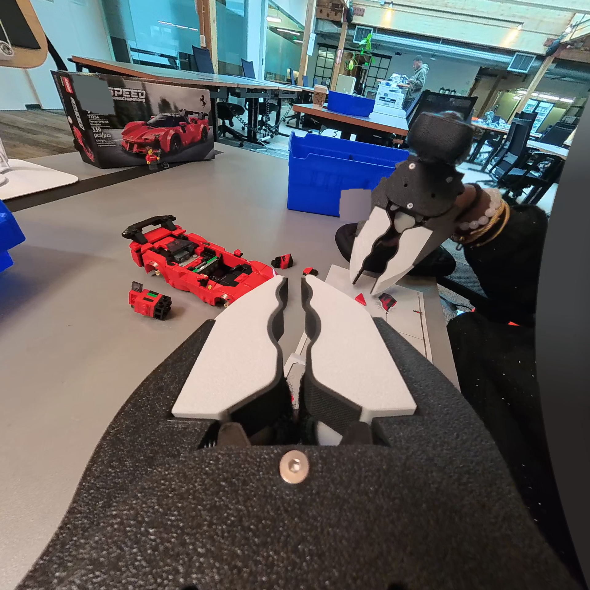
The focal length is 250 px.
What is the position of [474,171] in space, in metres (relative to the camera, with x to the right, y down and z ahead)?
(3.272, -2.246, 4.517)

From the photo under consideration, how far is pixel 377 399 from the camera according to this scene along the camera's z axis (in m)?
0.07

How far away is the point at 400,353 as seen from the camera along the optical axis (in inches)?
3.15

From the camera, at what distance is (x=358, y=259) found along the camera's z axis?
29.4 cm

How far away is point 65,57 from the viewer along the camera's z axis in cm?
345.4

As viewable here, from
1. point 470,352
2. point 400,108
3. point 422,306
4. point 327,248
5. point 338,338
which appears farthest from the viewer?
point 400,108

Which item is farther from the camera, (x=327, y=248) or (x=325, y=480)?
(x=327, y=248)

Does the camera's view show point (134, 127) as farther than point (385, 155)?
No

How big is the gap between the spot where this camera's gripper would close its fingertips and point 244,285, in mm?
114

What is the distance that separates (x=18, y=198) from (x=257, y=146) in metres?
4.13

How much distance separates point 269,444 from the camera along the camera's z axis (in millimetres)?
166

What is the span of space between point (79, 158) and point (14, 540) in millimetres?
642

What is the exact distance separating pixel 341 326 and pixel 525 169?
4.22 meters

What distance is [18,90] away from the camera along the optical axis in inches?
128.32

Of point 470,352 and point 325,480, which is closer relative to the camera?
point 325,480

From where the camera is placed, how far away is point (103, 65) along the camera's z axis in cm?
183.2

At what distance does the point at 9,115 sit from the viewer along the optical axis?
3.15 metres

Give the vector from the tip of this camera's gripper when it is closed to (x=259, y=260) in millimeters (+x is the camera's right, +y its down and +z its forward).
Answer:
(-48, -38, 188)

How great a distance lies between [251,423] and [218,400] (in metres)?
0.01

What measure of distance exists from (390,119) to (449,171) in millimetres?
2024

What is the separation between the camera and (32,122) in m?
3.06

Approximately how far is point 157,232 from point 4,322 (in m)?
0.15

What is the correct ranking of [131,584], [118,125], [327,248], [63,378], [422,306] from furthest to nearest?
[118,125] > [327,248] > [422,306] > [63,378] > [131,584]

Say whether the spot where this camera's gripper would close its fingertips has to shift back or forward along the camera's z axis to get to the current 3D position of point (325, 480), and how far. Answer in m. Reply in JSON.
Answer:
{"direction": "back", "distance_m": 0.096}

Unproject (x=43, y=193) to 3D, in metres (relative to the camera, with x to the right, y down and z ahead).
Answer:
(-0.383, -0.155, 0.377)

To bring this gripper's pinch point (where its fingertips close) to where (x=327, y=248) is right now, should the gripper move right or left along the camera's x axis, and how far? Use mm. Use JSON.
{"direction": "right", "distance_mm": 51}

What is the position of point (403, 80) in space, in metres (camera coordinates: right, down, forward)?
(1.918, -3.816, 4.394)
